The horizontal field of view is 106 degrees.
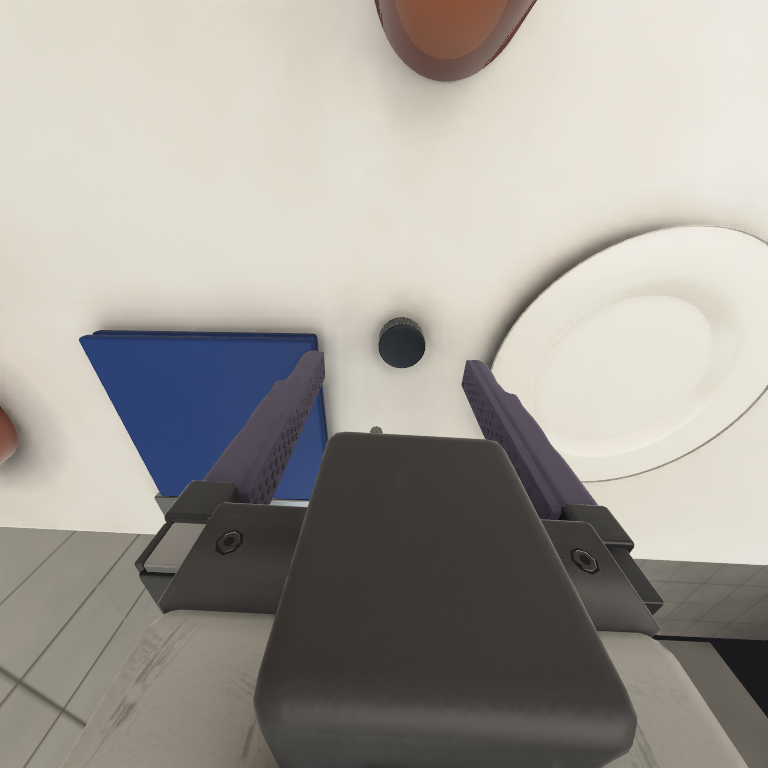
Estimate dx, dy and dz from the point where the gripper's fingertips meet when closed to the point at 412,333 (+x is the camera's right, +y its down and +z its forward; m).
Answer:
(0.013, -0.024, 0.020)

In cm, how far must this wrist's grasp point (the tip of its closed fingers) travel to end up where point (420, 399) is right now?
7.3

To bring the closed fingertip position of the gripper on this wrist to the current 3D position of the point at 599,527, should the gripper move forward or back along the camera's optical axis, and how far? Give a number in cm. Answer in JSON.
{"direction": "back", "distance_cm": 9.7}

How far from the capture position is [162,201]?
0.17m

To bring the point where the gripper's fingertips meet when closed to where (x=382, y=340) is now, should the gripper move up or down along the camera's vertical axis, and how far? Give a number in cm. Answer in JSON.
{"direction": "up", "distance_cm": 2.0}

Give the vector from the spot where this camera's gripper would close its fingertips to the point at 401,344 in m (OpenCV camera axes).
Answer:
(0.006, -0.017, 0.023)

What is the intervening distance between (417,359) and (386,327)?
0.03 meters

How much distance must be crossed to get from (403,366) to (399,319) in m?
0.03

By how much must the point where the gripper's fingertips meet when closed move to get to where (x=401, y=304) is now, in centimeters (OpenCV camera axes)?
(0.6, -4.5, 2.9)

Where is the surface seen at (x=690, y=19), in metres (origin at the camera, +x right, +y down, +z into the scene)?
(0.140, -0.167, 0.132)

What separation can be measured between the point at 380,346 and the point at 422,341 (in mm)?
28

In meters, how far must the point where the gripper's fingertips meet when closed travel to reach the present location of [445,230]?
0.09

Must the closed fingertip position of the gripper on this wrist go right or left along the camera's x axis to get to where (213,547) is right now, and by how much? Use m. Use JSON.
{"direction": "left", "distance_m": 0.038}

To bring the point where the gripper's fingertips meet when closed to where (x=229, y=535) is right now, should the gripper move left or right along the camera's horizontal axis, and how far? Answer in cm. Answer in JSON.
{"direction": "left", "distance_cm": 3.6}

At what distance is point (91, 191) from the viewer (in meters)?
0.17

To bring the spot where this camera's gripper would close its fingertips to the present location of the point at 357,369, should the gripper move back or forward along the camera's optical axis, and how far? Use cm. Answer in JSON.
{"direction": "forward", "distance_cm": 5.3}

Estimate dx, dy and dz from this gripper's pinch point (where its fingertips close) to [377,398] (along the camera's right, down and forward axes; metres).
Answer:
(-0.011, 0.021, 0.066)

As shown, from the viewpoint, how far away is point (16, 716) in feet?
1.60

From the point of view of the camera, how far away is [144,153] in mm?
159

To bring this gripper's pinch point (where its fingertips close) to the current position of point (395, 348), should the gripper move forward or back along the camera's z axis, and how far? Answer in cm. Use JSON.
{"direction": "forward", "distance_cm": 2.5}
